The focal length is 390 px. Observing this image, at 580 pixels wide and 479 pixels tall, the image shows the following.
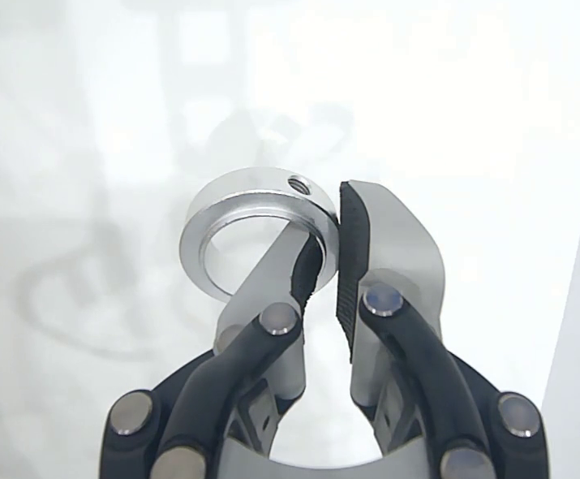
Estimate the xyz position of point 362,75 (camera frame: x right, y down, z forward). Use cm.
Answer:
(2.9, -6.6, 15.5)

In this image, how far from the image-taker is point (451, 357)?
0.08 meters

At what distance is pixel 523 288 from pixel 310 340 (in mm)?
121

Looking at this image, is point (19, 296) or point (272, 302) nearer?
point (272, 302)

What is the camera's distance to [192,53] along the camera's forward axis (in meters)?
0.15

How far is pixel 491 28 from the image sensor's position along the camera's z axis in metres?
0.15

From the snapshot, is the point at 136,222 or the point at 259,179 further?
the point at 136,222

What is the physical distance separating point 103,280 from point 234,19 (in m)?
0.13

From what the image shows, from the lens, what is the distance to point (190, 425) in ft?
0.24

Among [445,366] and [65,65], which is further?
[65,65]

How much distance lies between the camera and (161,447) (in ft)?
0.23

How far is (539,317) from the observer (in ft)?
0.71

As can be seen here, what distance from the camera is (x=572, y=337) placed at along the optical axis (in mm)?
1023

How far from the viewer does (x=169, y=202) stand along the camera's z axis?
0.18 metres

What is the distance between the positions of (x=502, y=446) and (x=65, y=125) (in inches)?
6.90

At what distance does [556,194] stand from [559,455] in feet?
4.94

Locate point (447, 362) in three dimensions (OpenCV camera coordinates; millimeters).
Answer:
(30, 25, 76)

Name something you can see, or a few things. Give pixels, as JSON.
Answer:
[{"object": "silver metal ring", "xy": [240, 187]}]
